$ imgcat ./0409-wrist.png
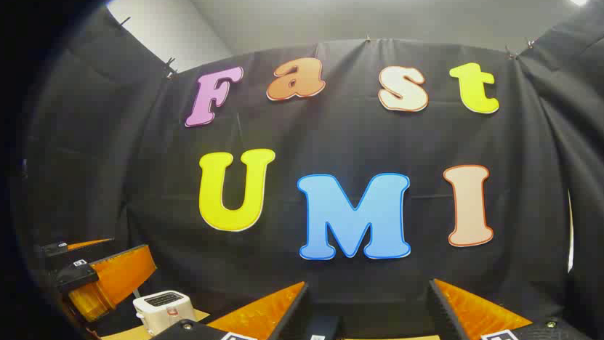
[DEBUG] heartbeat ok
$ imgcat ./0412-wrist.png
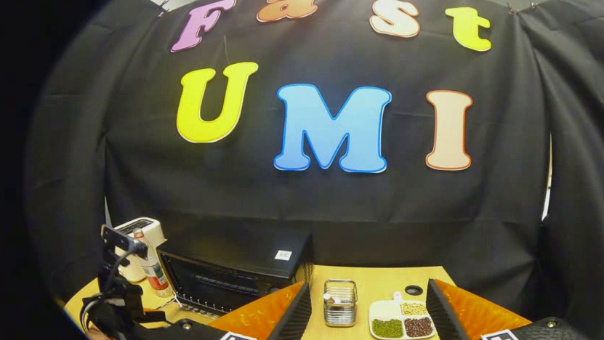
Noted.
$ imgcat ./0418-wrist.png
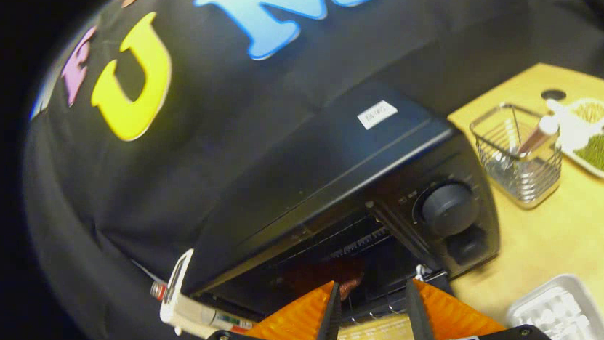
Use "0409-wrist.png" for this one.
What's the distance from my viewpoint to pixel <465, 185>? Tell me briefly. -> In camera coordinates, pixel <465, 185> has a depth of 58 cm.
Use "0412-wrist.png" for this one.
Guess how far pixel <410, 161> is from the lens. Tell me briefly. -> From the lens, pixel <410, 161> is about 63 cm away.
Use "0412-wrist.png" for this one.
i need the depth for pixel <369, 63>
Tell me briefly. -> The distance between the lens and pixel <369, 63> is 64 cm.
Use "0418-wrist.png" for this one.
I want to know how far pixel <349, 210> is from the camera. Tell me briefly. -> Relative to the camera, pixel <349, 210> sits at a depth of 13 cm.
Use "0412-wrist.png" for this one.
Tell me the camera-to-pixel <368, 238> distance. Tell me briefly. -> Along the camera's viewing axis, pixel <368, 238> is 67 cm out.
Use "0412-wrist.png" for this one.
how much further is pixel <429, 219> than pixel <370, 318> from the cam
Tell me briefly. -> Behind pixel <370, 318>, at a greater camera distance, sits pixel <429, 219>, by 22 cm.
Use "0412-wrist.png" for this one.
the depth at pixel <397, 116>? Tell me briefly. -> The distance from the camera to pixel <397, 116> is 63 cm.
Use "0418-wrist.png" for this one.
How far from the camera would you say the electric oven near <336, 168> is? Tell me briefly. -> The distance from the camera to the electric oven near <336, 168> is 15 cm.
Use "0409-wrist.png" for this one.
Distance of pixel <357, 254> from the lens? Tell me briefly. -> Seen from the camera, pixel <357, 254> lies at a depth of 64 cm.
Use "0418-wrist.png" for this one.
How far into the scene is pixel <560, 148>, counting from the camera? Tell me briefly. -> Relative to the camera, pixel <560, 148> sits at a depth of 13 cm.
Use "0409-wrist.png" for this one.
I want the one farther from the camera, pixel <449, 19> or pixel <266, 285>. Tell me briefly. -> Seen from the camera, of pixel <449, 19> and pixel <266, 285> the further one is pixel <449, 19>.
